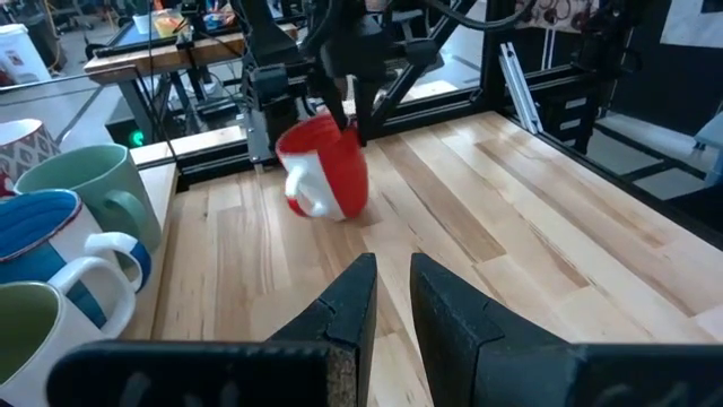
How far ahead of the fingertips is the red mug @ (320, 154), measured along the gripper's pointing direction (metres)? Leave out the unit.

0.272

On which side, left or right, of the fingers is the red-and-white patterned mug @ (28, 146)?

left

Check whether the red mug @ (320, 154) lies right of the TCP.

no

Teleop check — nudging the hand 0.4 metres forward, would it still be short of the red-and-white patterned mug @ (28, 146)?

no

